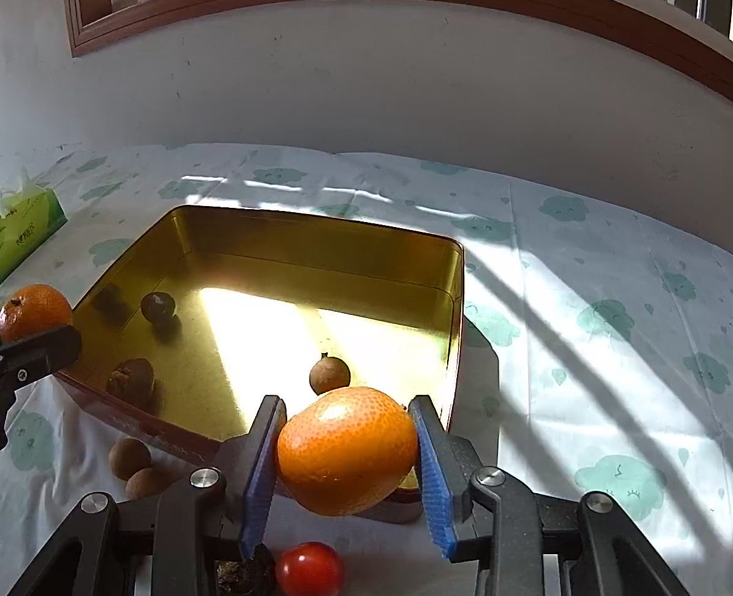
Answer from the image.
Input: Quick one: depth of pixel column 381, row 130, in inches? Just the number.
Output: 22
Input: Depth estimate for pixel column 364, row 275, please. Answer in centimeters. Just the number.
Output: 29
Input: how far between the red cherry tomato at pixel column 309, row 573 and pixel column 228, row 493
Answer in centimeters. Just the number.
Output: 9
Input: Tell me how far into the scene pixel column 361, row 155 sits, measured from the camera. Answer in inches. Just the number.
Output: 18
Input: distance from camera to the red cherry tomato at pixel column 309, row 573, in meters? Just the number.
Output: 0.12
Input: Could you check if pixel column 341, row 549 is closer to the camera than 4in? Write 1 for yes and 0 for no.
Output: 0
